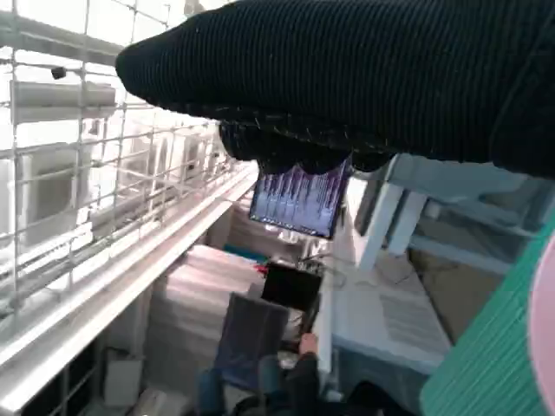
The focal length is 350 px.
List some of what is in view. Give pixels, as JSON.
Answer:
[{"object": "desk", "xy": [381, 325]}]

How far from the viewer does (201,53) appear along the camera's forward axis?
0.071 m

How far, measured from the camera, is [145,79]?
7.8cm

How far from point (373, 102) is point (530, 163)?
27 millimetres

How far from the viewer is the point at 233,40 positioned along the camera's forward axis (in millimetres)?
68

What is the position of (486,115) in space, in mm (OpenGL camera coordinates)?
(34, 15, -56)

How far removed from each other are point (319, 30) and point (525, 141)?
3.8cm

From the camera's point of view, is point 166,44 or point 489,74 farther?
point 166,44

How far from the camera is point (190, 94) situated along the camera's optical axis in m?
0.075

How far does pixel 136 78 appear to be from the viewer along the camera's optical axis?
0.259 feet

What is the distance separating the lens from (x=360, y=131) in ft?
0.217

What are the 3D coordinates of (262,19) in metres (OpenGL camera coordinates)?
(-0.003, 0.035, -0.066)

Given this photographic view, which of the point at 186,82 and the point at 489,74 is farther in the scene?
the point at 186,82

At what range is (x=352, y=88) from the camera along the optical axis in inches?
2.46

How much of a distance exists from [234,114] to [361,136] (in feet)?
0.090

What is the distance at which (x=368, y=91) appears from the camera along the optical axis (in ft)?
0.202

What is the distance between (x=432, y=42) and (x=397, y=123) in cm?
1.4
